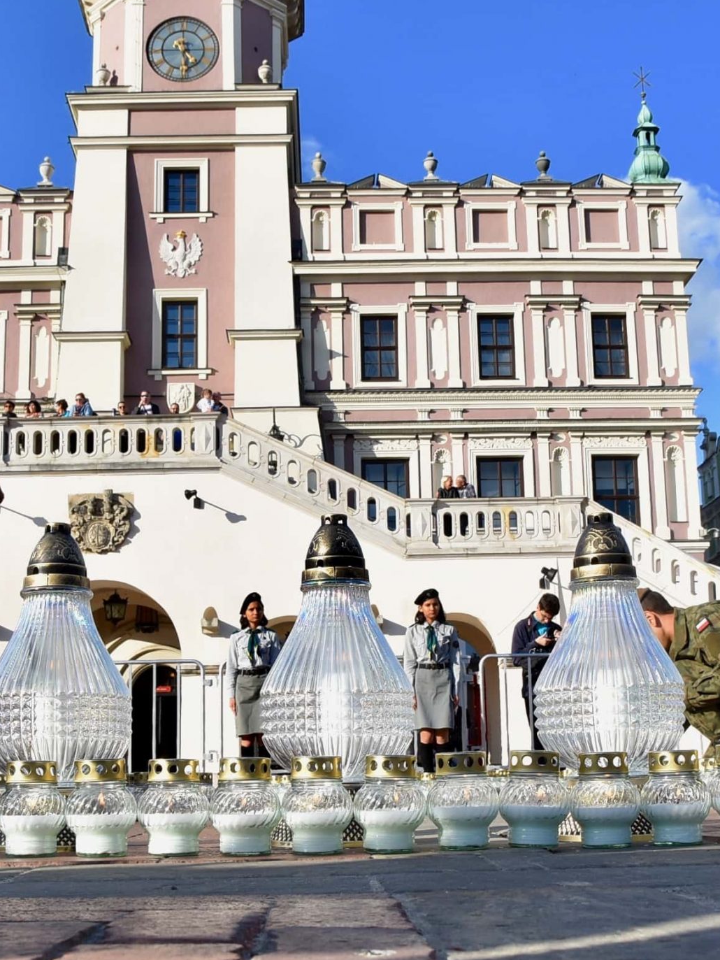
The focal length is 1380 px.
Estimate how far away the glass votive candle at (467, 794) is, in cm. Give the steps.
Opposite edges: (463, 751), (463, 849)
Real size ≈ 32.3 cm
Size in the image = 849 − 751 = 98 px
Depth = focal length × real size ÷ size in the image = 1380 × 32.3 ÷ 98 = 454.8 cm
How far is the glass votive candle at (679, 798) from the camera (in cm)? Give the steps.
Opposite edges: (675, 749), (675, 845)
Real size ≈ 31.8 cm
Size in the image = 845 − 749 = 96 px
Depth = focal length × real size ÷ size in the image = 1380 × 31.8 ÷ 96 = 457.1 cm
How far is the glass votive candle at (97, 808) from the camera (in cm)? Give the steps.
Opposite edges: (101, 759), (101, 857)
Real size ≈ 32.2 cm
Size in the image = 857 − 759 = 98 px
Depth = focal length × real size ÷ size in the image = 1380 × 32.2 ÷ 98 = 453.4 cm
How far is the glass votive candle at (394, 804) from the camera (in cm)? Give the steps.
Opposite edges: (390, 755), (390, 853)
Real size ≈ 31.2 cm
Size in the image = 853 − 755 = 98 px
Depth = focal length × real size ÷ size in the image = 1380 × 31.2 ÷ 98 = 439.3 cm
